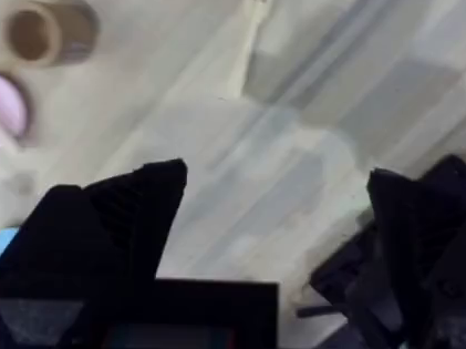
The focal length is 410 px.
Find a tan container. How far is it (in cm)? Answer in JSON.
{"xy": [51, 28], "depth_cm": 35.1}
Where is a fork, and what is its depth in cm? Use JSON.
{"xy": [258, 4], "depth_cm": 37.7}
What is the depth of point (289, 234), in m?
0.43
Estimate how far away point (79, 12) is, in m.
0.39
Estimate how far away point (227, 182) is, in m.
0.43
